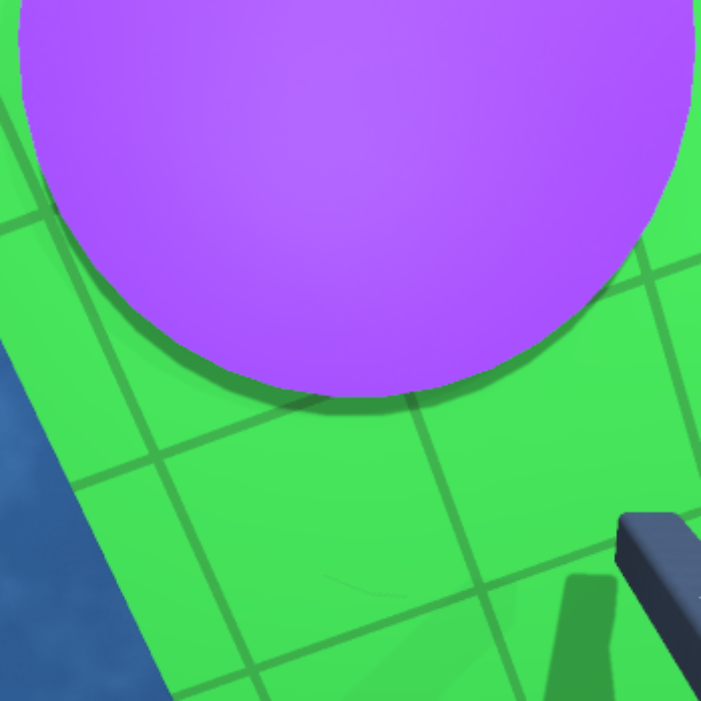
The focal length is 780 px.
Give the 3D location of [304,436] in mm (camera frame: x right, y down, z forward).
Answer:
(-7, 13, 122)

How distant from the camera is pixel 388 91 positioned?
0.107 metres

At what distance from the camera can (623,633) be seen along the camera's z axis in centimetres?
13.3

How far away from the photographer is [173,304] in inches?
4.43

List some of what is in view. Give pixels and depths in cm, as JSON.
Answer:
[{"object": "coaster", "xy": [356, 59], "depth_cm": 10.5}]

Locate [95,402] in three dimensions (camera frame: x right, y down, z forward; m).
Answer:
(-0.039, 0.008, 0.120)

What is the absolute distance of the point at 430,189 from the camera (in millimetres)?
110

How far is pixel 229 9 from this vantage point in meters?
0.103

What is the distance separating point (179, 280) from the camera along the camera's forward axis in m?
0.112

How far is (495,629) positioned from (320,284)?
6.5cm

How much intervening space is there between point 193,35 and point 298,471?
0.215ft

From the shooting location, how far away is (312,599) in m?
0.129

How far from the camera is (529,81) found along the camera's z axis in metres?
0.107
